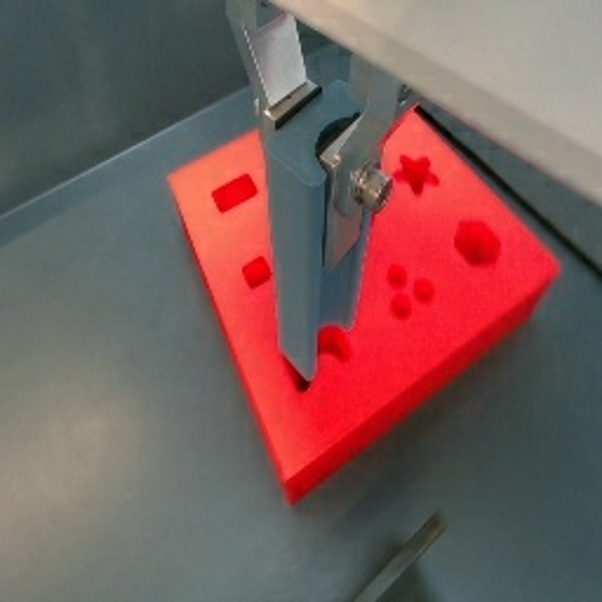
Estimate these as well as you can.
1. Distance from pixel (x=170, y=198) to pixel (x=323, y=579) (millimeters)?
303 mm.
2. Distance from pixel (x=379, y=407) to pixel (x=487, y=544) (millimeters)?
99 mm.
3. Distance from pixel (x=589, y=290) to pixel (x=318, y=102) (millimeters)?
311 mm.
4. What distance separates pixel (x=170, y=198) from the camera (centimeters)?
38.6 cm.
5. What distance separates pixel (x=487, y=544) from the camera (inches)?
9.2 in.
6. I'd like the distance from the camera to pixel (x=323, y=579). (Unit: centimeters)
22.9 cm.
